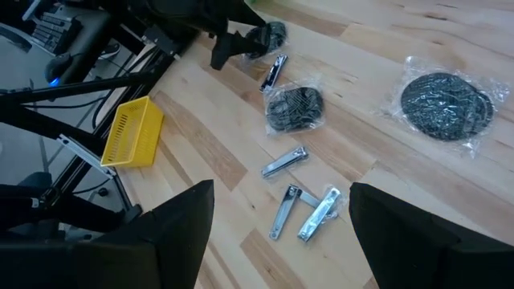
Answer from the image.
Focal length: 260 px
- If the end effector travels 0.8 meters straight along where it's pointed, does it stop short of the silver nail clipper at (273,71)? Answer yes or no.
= No
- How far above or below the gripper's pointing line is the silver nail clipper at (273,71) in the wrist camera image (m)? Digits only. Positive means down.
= -0.017
